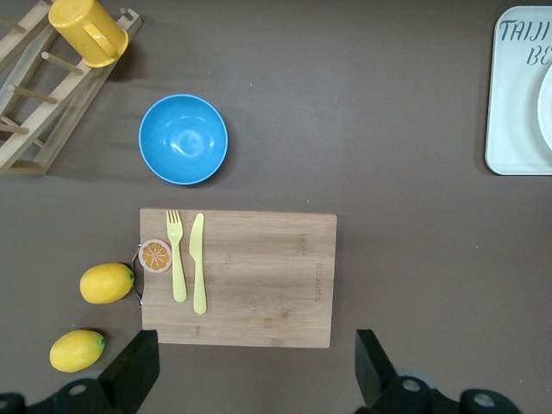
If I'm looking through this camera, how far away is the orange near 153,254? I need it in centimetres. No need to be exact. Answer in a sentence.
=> The camera is separated from the orange near 153,254 by 56 cm.
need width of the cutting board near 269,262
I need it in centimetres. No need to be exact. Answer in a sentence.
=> The true width of the cutting board near 269,262 is 32 cm.
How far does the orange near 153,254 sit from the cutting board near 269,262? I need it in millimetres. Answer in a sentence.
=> distance from the cutting board near 269,262 to the orange near 153,254 is roughly 195 mm
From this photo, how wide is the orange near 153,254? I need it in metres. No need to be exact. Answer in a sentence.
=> The width of the orange near 153,254 is 0.05 m.
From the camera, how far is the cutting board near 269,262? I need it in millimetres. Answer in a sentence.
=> The range from the camera to the cutting board near 269,262 is 568 mm.
